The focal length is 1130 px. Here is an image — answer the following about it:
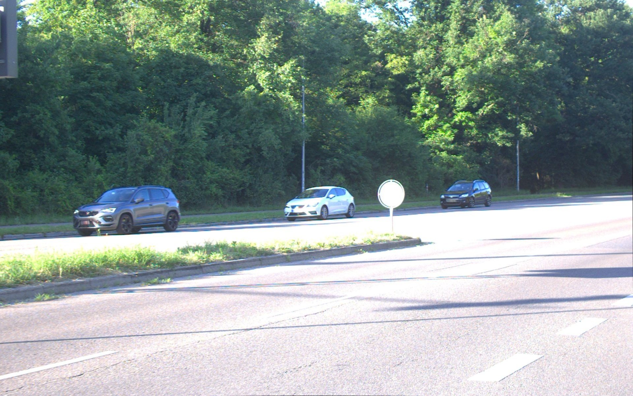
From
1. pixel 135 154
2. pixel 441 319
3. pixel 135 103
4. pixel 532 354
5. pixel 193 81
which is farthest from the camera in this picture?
pixel 193 81

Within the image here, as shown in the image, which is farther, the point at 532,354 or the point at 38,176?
the point at 38,176

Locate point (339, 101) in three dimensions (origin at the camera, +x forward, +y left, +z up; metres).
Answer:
(76.70, -1.71, 6.22)

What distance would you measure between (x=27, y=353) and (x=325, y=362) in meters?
2.64

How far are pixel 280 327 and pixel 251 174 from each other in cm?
4692

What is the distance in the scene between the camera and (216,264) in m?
18.6

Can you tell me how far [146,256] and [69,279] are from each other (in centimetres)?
208

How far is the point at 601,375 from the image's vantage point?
362 inches

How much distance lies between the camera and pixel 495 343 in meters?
10.7

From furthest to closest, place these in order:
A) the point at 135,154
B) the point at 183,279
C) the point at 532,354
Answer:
the point at 135,154 > the point at 183,279 > the point at 532,354

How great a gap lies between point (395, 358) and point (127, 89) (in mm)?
47609

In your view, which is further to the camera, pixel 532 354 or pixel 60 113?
pixel 60 113

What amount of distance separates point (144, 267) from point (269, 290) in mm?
2418

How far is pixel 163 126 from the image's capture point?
170ft

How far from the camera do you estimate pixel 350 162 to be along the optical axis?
67344mm

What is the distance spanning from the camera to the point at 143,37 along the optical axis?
194 ft

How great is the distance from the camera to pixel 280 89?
59226 millimetres

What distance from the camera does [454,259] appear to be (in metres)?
21.3

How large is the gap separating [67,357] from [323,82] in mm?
54323

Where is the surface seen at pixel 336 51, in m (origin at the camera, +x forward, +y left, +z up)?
(62.97, -1.22, 7.87)

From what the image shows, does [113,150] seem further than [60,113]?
Yes

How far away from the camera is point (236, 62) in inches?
2395

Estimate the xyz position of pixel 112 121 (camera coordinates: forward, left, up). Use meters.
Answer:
(53.63, 9.56, 3.39)
